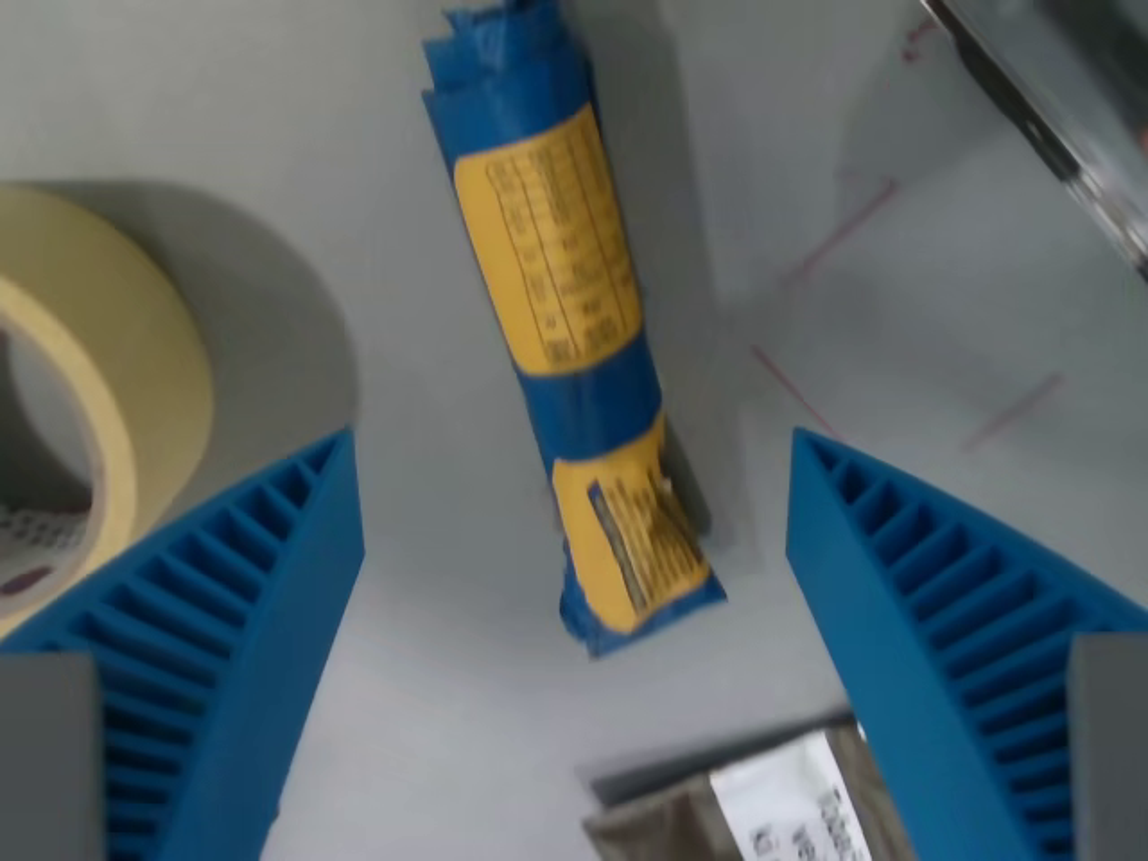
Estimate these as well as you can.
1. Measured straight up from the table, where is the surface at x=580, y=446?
It's 3.3cm up.
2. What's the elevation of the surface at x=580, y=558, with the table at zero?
It's 2.9cm up.
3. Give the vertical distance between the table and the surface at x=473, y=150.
It's 2.9cm up.
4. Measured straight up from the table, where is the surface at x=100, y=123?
Its height is 0.0cm.
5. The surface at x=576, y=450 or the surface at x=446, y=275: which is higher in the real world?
It's the surface at x=576, y=450.
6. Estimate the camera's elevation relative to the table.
It's 25.4cm up.
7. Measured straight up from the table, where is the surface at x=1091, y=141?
Its height is 1.7cm.
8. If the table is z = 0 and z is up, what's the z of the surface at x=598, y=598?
It's 2.9cm up.
